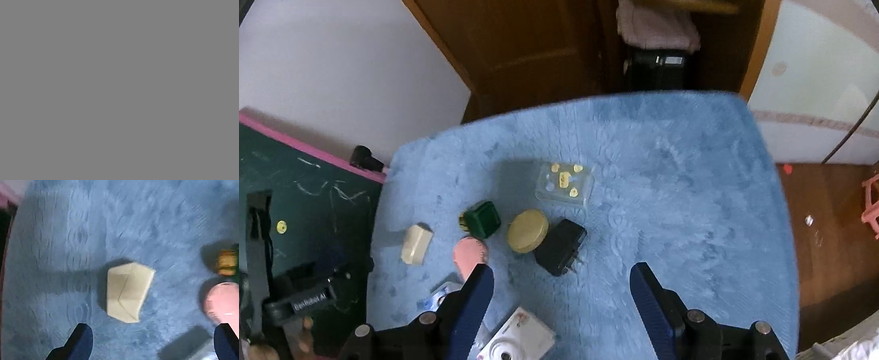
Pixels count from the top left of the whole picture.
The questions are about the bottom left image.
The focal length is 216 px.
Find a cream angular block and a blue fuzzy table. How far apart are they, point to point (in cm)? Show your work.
Cream angular block: pixel (128, 291), depth: about 20.8 cm
Blue fuzzy table: pixel (158, 212), depth: about 25.6 cm
Difference across the image: about 9.6 cm
Depth difference = 25.6 - 20.8 = 4.8 cm
Straight-line distance = sqrt(difference across the image^2 + depth difference^2) = sqrt(9.6^2 + 4.8^2) = 10.7 cm
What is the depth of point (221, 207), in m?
0.266
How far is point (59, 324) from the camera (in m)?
0.215
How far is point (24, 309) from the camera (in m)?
0.215
